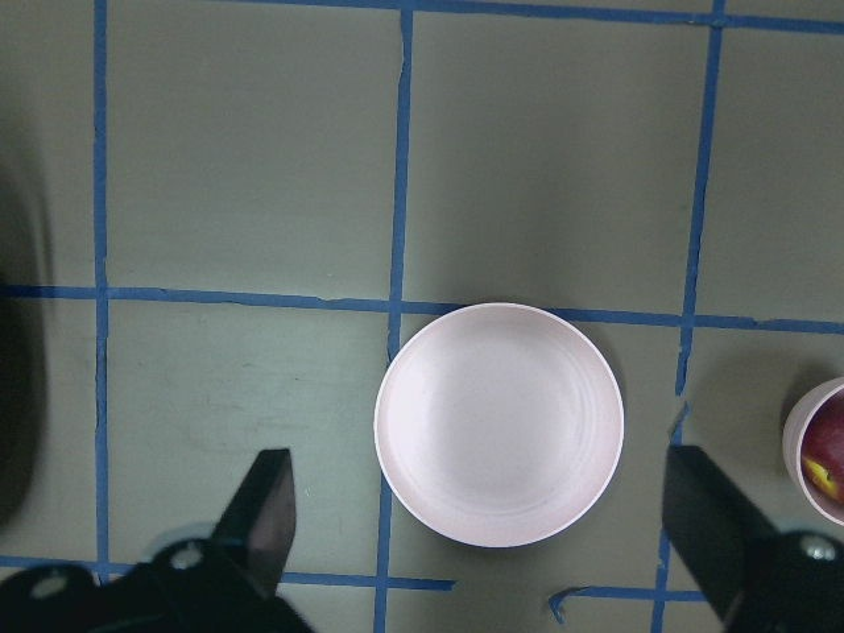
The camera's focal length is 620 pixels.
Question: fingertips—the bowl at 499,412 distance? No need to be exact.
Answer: 35cm

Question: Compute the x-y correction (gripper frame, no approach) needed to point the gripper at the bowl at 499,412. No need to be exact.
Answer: Right by 4cm, then down by 11cm

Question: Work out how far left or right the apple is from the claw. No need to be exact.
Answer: Right by 28cm

